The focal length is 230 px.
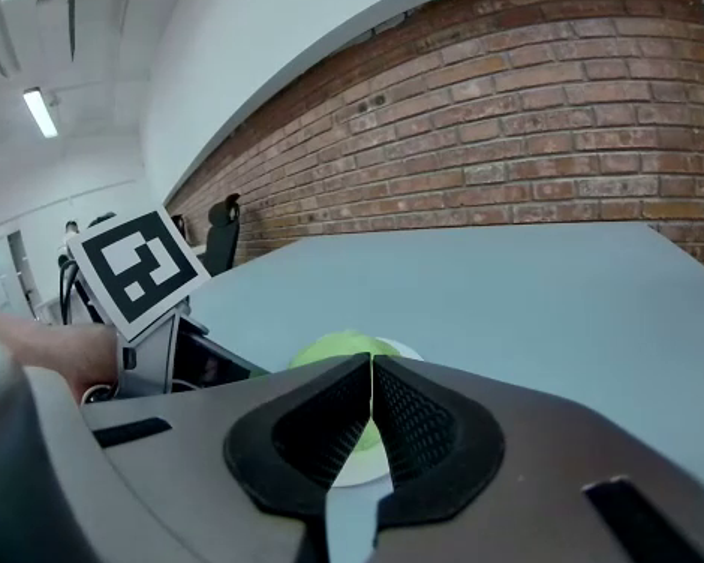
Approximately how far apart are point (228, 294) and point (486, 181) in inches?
28.65

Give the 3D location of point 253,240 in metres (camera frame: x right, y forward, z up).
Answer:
(-0.638, 1.398, 0.251)

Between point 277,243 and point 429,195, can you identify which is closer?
point 429,195

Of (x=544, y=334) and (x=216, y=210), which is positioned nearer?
(x=544, y=334)

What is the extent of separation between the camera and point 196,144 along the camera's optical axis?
116.7 cm

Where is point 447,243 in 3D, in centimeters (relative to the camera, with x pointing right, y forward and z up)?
(22.9, 50.8, 8.8)

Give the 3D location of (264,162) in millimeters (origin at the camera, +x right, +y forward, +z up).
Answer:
(-462, 1022, 592)

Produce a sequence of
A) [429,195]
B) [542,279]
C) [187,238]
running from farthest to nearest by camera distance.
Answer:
[187,238] → [429,195] → [542,279]

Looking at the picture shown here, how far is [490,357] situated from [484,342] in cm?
2.3

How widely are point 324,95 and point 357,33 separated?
0.846 ft

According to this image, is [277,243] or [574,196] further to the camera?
[277,243]

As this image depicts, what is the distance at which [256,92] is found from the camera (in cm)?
68.0

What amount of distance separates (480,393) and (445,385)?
0.041 ft

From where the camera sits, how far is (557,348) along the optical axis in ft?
0.55

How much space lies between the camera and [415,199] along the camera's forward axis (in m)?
0.65

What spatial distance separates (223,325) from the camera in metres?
0.38

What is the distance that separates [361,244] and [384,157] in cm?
29.4

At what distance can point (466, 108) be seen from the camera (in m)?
0.44

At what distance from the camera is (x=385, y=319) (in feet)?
0.99

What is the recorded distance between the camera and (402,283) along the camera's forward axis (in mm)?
387

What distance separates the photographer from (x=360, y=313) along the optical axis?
332 mm

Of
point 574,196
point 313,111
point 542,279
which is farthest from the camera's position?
point 313,111

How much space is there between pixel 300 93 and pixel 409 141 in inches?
20.85
